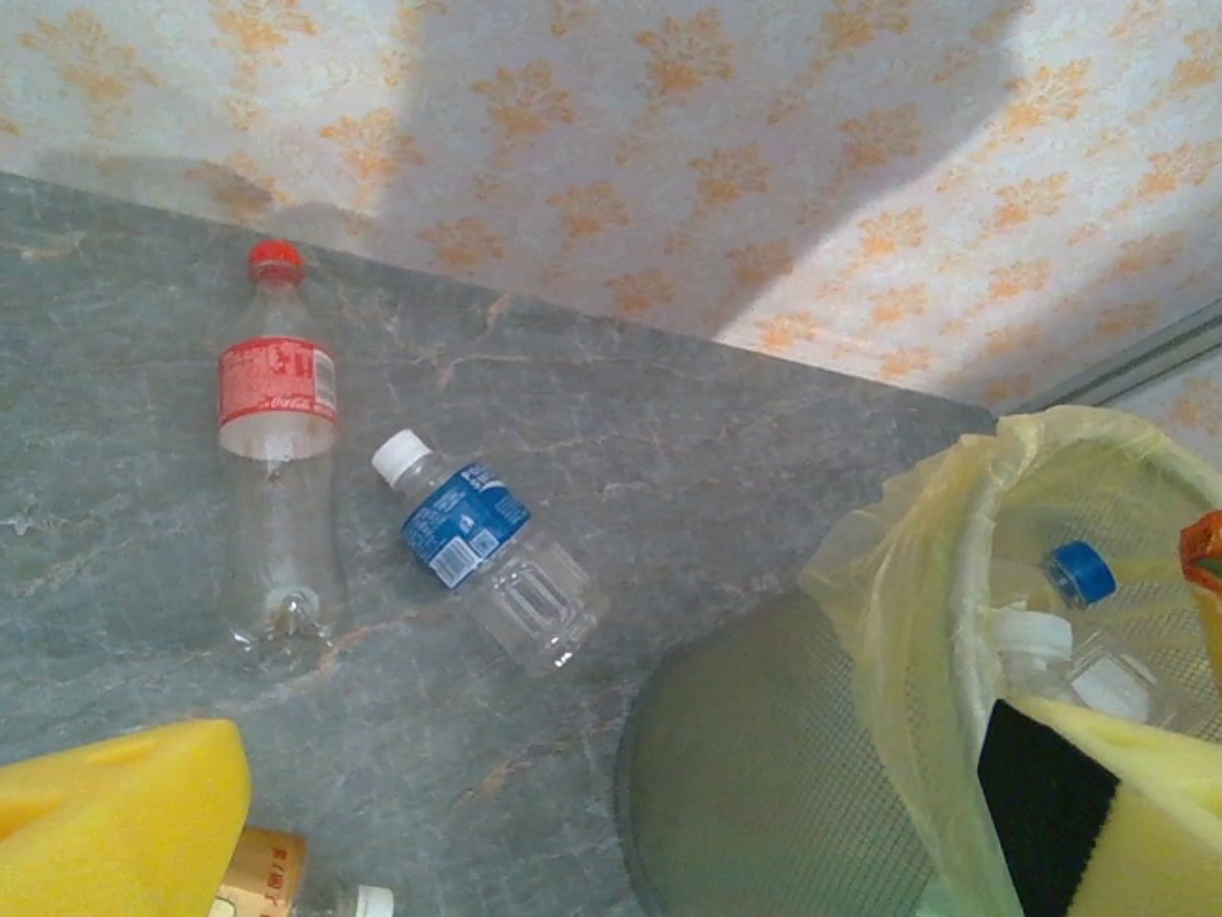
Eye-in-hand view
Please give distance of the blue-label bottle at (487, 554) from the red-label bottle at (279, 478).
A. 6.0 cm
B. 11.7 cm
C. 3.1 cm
B
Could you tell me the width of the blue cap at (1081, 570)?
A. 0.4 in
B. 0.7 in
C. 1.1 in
C
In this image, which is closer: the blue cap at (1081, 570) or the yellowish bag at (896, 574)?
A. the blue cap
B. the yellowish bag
B
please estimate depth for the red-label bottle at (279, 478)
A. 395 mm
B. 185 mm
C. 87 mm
A
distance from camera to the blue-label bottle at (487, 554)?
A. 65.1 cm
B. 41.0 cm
B
